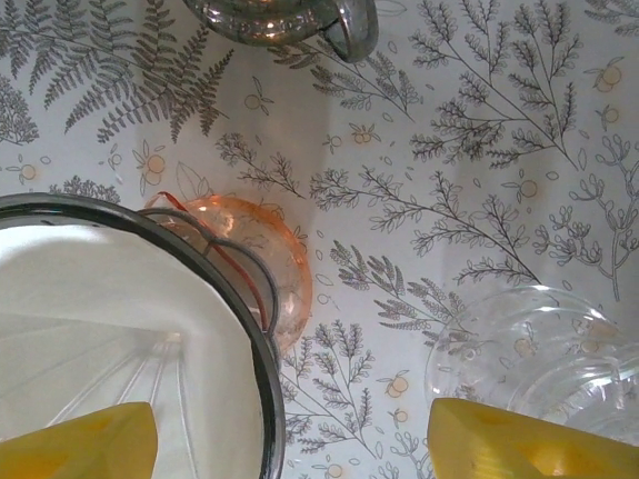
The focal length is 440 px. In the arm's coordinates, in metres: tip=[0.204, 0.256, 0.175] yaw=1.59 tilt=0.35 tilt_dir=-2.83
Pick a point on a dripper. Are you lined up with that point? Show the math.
Dripper: pixel (265, 366)
Spot straight below the gripper: (317, 288)
Offset right in the picture ~ -0.006 m
Offset up in the picture ~ 0.012 m (measured in the arm's xy plane; from this camera angle, the point appears below the landing spot)
Picture right, in the arm's axes = (cos(yaw), sin(yaw)) = (cos(1.59), sin(1.59)) = (-0.019, 1.000)
Picture up, in the arm's axes = (-sin(yaw), cos(yaw)) = (-1.000, -0.019)
Move = offset right * picture right + offset up * picture up = -0.006 * (-0.019, 1.000) + 0.012 * (-1.000, -0.019) = (-0.012, -0.006) m
Goal = tip + move = (0.204, 0.256) + (-0.012, -0.006) = (0.192, 0.250) m
Length of the move = sqrt((-0.012)**2 + (-0.006)**2) = 0.013 m
Lined up (within 0.02 m)? 0.013 < 0.02, so yes
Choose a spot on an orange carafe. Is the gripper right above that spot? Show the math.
Orange carafe: pixel (290, 267)
Spot straight below the gripper: (317, 288)
Offset right in the picture ~ -0.016 m
Offset up in the picture ~ 0.012 m
Picture right, in the arm's axes = (cos(yaw), sin(yaw)) = (cos(1.59), sin(1.59)) = (-0.019, 1.000)
Picture up, in the arm's axes = (-sin(yaw), cos(yaw)) = (-1.000, -0.019)
Move = offset right * picture right + offset up * picture up = -0.016 * (-0.019, 1.000) + 0.012 * (-1.000, -0.019) = (-0.012, -0.016) m
Goal = tip + move = (0.204, 0.256) + (-0.012, -0.016) = (0.192, 0.240) m
Length of the move = sqrt((-0.012)**2 + (-0.016)**2) = 0.02000 m
Lined up (within 0.02 m)? 0.02000 >= 0.02, so no
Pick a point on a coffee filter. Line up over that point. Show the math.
Coffee filter: pixel (61, 310)
Spot straight below the gripper: (317, 288)
Offset right in the picture ~ -0.069 m
Offset up in the picture ~ 0.017 m (measured in the arm's xy plane; from this camera angle, the point appears below the landing spot)
Picture right, in the arm's axes = (cos(yaw), sin(yaw)) = (cos(1.59), sin(1.59)) = (-0.019, 1.000)
Picture up, in the arm's axes = (-sin(yaw), cos(yaw)) = (-1.000, -0.019)
Move = offset right * picture right + offset up * picture up = -0.069 * (-0.019, 1.000) + 0.017 * (-1.000, -0.019) = (-0.016, -0.069) m
Goal = tip + move = (0.204, 0.256) + (-0.016, -0.069) = (0.188, 0.187) m
Length of the move = sqrt((-0.016)**2 + (-0.069)**2) = 0.071 m
Lined up already (within 0.02 m)? 0.071 >= 0.02, so no
